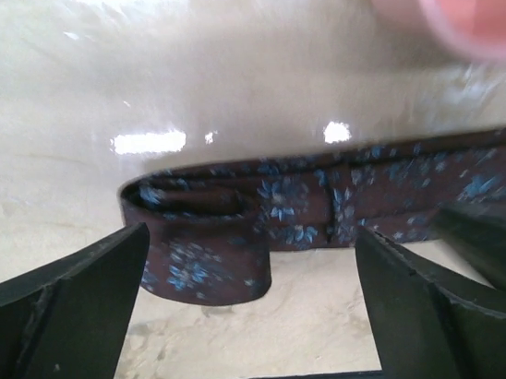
The distance between the lens and the pink tray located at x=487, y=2 is 16.9 centimeters.
Taken left-right from the claw, the pink tray is located 11.2 centimeters to the right.
